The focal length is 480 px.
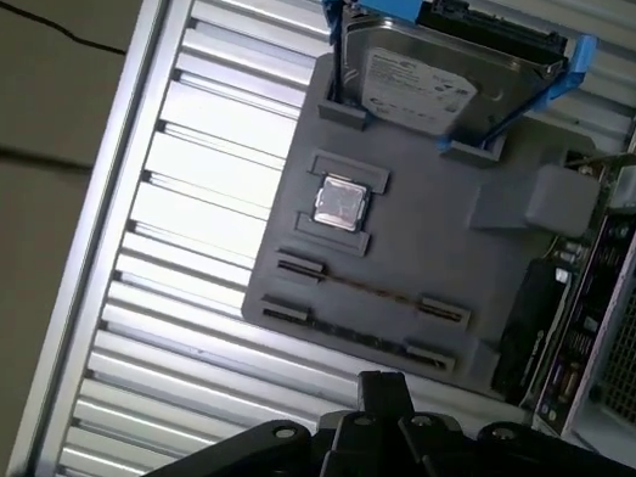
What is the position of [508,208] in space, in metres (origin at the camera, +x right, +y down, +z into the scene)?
(0.106, -0.017, 0.261)

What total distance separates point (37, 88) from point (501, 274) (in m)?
1.24

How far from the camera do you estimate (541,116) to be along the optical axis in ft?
1.16

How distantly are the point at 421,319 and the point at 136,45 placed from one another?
292 mm

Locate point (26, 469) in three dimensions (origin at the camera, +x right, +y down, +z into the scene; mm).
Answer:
(-226, 179, 377)

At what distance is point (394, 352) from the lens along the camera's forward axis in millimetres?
352

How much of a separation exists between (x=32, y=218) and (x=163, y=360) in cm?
103.2

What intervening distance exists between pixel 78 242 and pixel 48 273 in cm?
97.9

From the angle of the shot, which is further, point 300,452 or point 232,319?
point 232,319

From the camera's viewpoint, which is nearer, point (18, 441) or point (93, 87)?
point (18, 441)

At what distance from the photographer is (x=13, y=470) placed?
1.236 feet

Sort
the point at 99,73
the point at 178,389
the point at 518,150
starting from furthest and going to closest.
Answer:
the point at 99,73, the point at 178,389, the point at 518,150

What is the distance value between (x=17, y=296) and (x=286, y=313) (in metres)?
1.15

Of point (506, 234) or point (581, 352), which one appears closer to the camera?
point (581, 352)

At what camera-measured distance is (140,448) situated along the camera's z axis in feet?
1.23

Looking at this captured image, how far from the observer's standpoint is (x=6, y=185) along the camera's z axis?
1.22 meters

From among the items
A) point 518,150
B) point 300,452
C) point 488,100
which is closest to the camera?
point 300,452

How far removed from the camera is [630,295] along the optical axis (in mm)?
284

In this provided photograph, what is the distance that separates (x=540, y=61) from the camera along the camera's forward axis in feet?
0.66

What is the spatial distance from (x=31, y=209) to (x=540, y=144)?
1225mm

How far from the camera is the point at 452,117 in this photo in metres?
0.29

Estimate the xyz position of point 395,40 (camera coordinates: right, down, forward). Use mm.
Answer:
(35, -89, 218)

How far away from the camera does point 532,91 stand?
8.87 inches
